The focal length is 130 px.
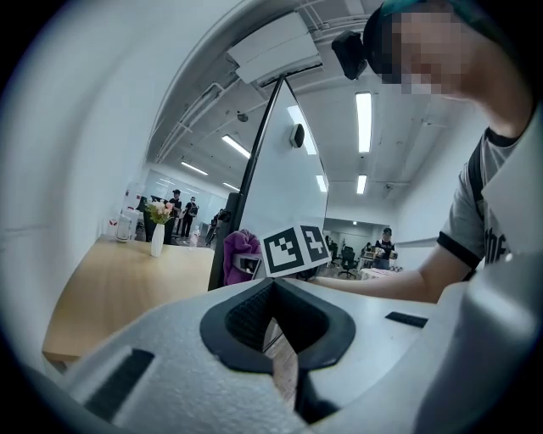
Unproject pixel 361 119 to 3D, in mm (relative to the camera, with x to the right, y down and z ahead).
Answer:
(1254, -1367, 1328)

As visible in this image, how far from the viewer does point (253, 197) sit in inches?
13.18

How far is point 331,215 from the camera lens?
15.916ft

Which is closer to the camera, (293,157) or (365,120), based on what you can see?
(293,157)

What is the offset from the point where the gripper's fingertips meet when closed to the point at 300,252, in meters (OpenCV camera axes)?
(0.029, -0.008, 0.046)

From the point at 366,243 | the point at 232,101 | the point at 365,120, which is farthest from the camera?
the point at 366,243

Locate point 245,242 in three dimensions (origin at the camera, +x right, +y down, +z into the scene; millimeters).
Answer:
(-57, 59, 273)

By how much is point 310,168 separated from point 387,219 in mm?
5187

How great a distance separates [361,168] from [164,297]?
14.829ft

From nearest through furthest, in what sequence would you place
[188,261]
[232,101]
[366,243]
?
[188,261] → [232,101] → [366,243]

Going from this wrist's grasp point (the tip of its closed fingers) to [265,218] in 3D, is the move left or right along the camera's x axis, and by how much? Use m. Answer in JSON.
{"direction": "left", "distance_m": 0.028}

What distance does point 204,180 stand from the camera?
5.126 metres

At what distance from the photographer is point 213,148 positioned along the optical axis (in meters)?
4.029

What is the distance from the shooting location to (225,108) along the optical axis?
7.439ft

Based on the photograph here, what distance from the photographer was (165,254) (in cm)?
75.1

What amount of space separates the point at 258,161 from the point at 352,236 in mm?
5569

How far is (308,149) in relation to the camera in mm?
678

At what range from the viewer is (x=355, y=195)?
441.8 centimetres

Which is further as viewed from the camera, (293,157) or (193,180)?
(193,180)

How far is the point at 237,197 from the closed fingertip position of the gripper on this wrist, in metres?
0.215

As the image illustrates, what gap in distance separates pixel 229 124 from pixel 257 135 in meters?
3.413

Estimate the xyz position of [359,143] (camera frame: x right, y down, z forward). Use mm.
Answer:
(1508, -1251, 1787)

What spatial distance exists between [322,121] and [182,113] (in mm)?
3181

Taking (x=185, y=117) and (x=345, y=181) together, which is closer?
(x=185, y=117)

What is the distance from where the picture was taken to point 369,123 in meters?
1.329

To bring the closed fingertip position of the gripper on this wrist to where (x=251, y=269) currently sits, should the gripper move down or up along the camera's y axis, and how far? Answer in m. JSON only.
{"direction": "down", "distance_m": 0.041}

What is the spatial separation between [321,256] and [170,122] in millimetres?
4427
